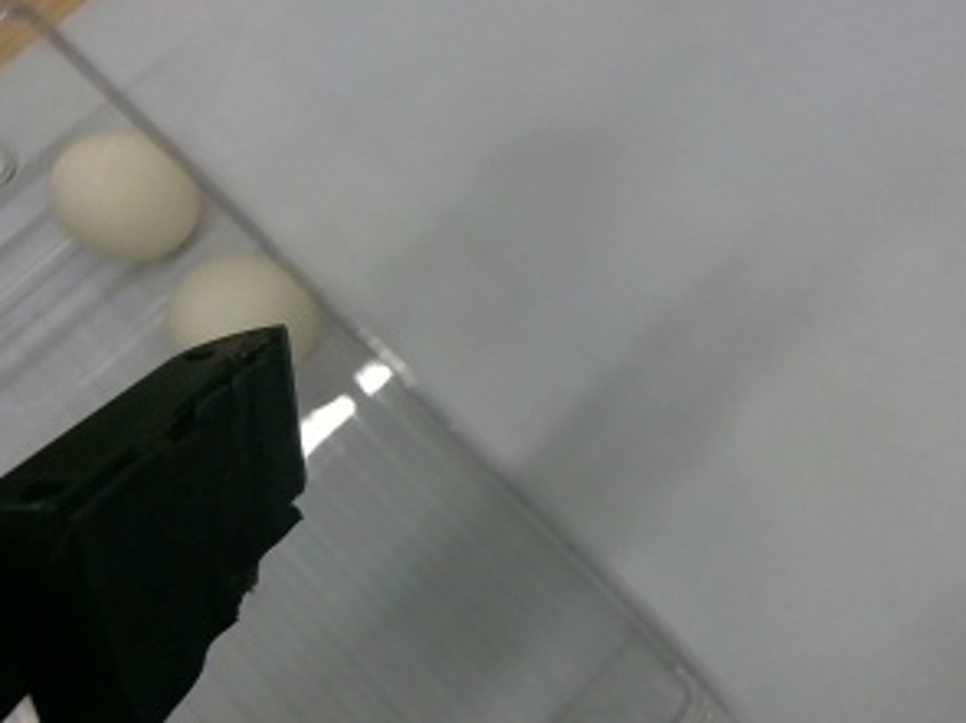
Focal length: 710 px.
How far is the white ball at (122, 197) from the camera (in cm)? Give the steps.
Actual size ≈ 3.5 cm
Edge pixels: (89, 243), (159, 149)
Size in the image = sqrt((159 - 89)^2 + (243 - 149)^2) = 117 px
Distance = focal length * actual size / size in the image = 710 * 3.5 / 117 = 21.2 cm
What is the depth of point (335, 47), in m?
0.260
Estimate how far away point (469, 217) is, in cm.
24.2
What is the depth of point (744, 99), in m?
0.251
